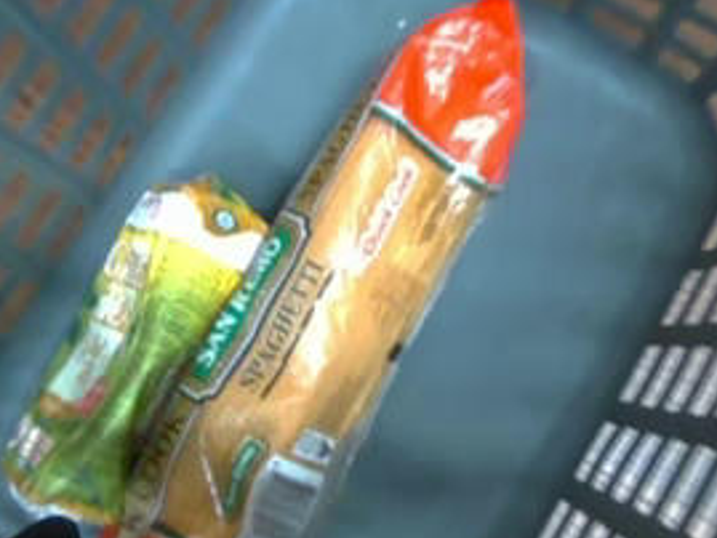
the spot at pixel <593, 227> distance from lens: 38 cm.
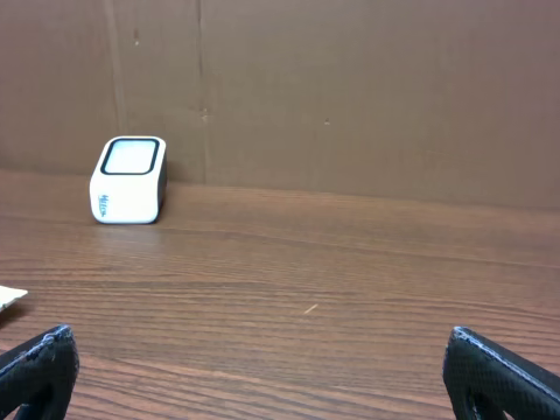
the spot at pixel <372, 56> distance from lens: 55 cm.
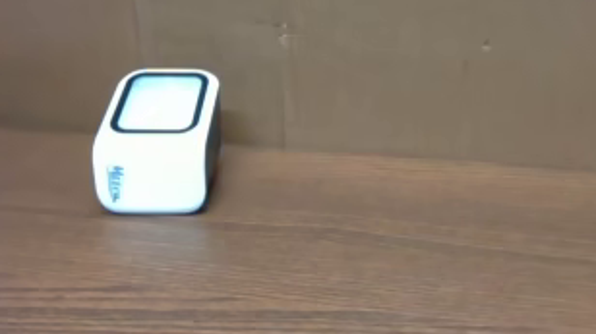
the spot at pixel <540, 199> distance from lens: 54 cm.
